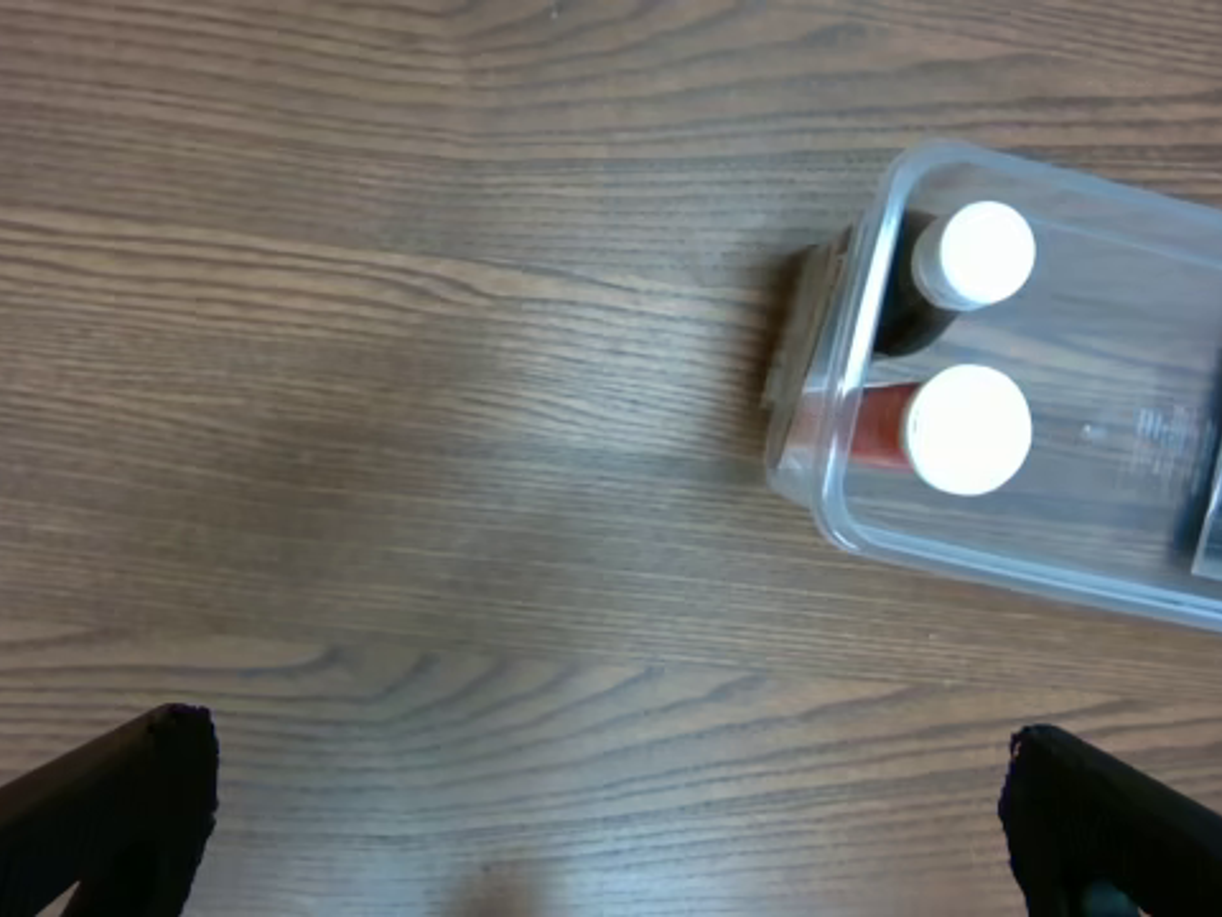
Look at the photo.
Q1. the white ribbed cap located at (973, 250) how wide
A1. The white ribbed cap located at (973, 250): about 3.4 cm.

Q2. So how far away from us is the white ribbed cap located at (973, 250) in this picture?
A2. That's 23.8 cm.

